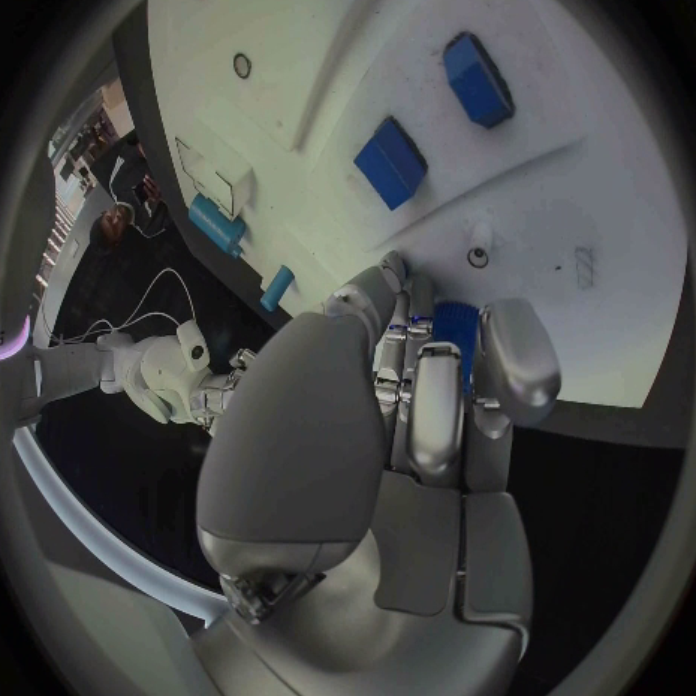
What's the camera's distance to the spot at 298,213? approx. 14.3 cm
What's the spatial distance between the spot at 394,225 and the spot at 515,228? approx. 6.0 cm
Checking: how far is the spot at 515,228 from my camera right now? approx. 6.8 cm
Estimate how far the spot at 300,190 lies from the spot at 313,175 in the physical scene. approx. 2.9 cm
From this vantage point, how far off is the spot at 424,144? approx. 6.1 cm
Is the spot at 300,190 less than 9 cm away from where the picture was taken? no
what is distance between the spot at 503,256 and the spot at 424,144 approx. 5.9 cm
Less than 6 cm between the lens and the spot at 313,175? no
